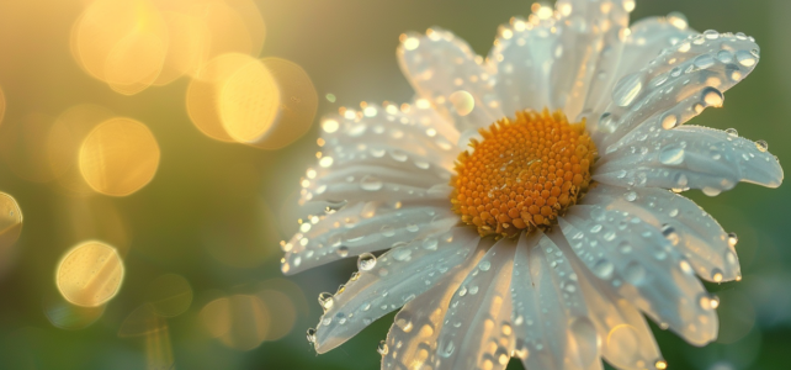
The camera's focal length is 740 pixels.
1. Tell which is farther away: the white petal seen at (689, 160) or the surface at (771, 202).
The surface at (771, 202) sits farther back.
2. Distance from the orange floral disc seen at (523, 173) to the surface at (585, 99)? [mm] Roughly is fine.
Looks like 12 millimetres.
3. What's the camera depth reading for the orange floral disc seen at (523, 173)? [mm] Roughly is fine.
It's roughly 81 millimetres from the lens.
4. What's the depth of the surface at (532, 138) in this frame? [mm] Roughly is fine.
Depth: 84 millimetres.
